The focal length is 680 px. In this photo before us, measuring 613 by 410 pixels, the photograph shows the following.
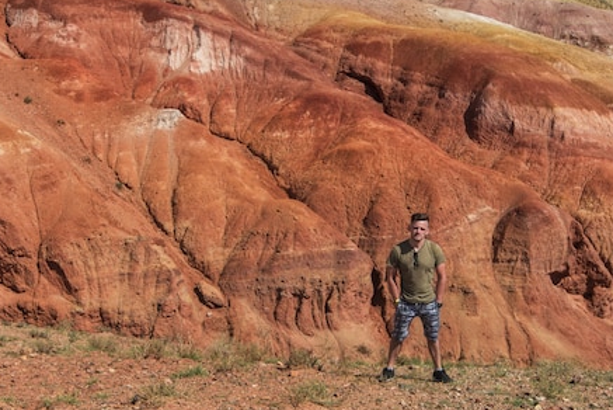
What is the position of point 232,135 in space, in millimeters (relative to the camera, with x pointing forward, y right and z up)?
(30042, -3303, 3071)

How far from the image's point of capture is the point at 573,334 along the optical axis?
26.7 meters

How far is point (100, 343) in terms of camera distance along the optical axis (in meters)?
12.2

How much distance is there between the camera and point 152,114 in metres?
28.7

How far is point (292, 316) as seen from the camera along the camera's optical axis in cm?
2501

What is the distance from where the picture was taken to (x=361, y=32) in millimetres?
37266

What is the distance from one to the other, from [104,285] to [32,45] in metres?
14.1

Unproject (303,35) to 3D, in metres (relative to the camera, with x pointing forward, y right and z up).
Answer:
(38.98, -0.18, 9.61)

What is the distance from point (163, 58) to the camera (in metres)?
31.3

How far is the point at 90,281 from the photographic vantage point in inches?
865

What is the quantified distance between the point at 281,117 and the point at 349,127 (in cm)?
310

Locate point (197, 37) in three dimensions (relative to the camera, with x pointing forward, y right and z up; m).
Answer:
(31.96, -5.15, 7.87)

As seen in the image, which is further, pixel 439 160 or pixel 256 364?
pixel 439 160

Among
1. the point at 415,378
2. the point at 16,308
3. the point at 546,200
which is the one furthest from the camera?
the point at 546,200

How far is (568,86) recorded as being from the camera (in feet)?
113

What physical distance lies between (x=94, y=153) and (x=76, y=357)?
17886 millimetres

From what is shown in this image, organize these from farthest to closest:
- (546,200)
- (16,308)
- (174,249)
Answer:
1. (546,200)
2. (174,249)
3. (16,308)

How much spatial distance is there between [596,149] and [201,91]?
18549 millimetres

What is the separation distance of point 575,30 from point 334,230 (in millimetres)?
56123

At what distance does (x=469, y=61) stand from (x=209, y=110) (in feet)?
44.2

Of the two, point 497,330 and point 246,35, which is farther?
point 246,35

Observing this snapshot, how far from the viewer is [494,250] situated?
2773 centimetres

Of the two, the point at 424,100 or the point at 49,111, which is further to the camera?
the point at 424,100
